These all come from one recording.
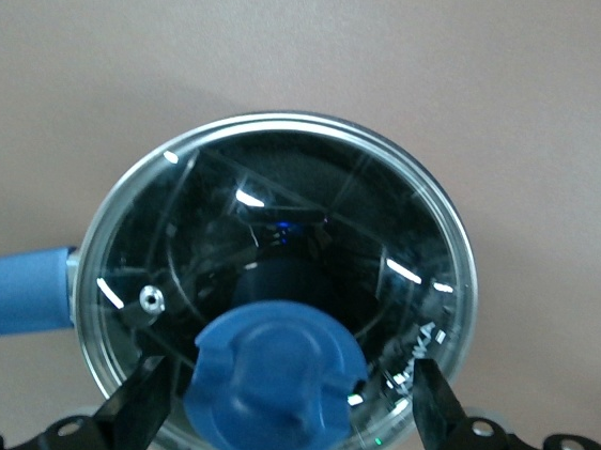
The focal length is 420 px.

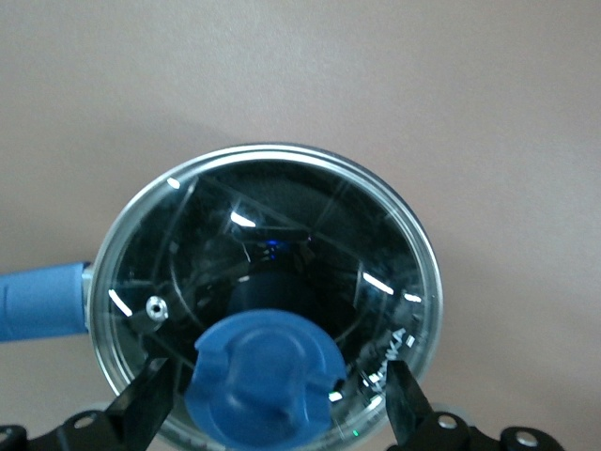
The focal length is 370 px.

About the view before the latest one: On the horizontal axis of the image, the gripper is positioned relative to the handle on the right.
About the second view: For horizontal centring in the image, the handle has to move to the right.
